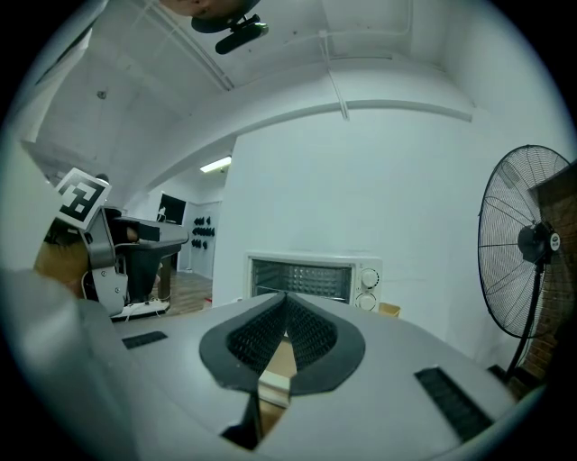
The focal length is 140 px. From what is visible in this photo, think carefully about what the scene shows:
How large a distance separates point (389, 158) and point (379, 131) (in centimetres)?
23.8

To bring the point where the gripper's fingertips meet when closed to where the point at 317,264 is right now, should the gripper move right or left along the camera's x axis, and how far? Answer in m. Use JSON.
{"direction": "right", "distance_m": 0.087}

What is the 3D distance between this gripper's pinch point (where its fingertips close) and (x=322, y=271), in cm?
50.8

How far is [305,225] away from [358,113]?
0.93 meters

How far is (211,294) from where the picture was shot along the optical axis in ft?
7.09

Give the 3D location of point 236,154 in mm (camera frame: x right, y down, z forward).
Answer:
(-478, -678, 1124)

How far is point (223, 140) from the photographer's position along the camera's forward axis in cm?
124.9

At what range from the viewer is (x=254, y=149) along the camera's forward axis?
3.428 ft

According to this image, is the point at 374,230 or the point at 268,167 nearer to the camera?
the point at 374,230

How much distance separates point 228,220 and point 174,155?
2.00 metres

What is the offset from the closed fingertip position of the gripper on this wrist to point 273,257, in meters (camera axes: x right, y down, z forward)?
(-0.039, 0.038, 0.302)

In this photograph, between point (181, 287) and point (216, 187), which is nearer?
point (181, 287)

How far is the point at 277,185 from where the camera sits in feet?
2.92

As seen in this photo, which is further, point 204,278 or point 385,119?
point 204,278

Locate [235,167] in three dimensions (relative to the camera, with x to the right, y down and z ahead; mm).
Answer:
(-459, -524, 1089)

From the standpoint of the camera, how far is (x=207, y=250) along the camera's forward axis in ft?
11.51

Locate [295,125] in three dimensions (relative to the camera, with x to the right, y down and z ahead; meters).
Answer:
(0.053, -0.820, 0.941)

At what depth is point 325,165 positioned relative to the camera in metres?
0.79

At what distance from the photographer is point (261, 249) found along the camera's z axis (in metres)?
0.84

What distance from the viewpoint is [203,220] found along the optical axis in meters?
3.83

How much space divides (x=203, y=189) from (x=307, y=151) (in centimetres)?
438.9

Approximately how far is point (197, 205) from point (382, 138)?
498.6 centimetres

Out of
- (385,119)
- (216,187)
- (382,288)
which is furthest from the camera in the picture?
(216,187)

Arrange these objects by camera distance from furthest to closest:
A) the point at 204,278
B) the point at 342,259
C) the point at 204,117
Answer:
the point at 204,278 > the point at 204,117 > the point at 342,259

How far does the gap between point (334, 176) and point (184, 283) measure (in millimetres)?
3478

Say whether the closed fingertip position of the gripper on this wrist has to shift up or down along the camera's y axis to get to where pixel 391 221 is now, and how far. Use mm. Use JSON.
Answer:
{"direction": "up", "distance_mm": 84}

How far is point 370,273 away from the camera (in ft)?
1.02
